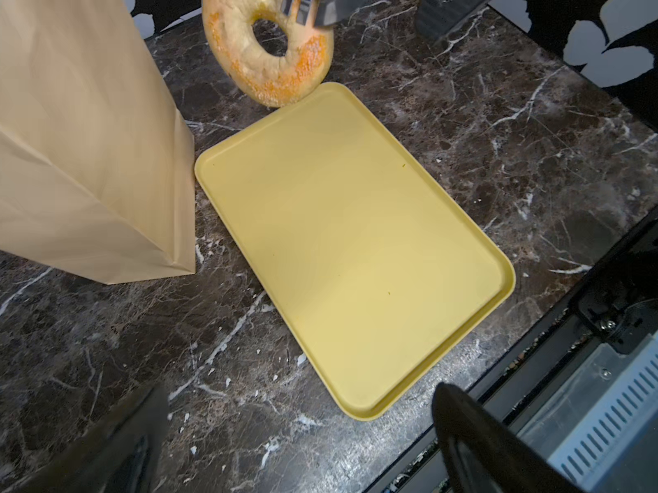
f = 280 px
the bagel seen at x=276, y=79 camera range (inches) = 7.2
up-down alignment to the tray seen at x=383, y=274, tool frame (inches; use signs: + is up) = -4.3
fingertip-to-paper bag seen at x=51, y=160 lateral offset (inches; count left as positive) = +5.4
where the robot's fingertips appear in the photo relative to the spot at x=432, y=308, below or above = below
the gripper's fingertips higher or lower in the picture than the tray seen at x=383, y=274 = lower
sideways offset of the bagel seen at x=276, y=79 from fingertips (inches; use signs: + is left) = +0.6
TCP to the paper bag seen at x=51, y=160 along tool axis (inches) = 3.7
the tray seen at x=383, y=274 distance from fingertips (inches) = 11.1
